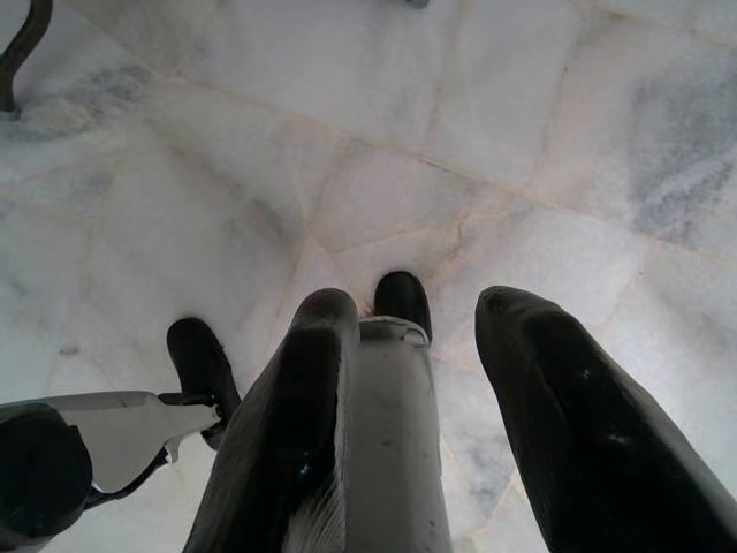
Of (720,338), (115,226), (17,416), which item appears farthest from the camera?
(115,226)

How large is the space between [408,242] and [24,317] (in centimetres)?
59.7

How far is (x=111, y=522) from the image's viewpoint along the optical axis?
694 mm

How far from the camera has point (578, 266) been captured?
1.968 feet

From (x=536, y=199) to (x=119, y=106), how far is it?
2.007 feet

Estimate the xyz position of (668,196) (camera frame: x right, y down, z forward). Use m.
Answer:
(0.377, -0.099, 0.586)

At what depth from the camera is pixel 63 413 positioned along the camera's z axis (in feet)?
1.17

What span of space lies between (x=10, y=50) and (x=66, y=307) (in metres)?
0.35

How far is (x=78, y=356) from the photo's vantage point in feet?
2.27

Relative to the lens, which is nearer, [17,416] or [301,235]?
[17,416]

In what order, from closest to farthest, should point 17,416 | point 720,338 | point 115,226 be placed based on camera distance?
1. point 17,416
2. point 720,338
3. point 115,226

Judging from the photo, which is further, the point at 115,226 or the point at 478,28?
the point at 115,226

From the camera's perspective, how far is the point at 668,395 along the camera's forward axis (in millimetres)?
593

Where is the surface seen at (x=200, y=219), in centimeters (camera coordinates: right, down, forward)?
(-24.5, -7.8, 66.5)

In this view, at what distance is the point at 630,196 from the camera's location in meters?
0.59

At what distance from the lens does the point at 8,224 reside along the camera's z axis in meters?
0.70

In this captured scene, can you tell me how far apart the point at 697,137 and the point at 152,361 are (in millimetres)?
797

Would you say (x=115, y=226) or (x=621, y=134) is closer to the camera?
(x=621, y=134)

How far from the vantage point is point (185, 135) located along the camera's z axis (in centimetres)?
66.6

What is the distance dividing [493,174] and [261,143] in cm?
32.2

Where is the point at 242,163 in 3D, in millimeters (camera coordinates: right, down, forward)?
(-183, -157, 656)

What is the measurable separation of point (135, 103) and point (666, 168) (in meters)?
0.74

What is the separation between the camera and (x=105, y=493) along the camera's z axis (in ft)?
1.24
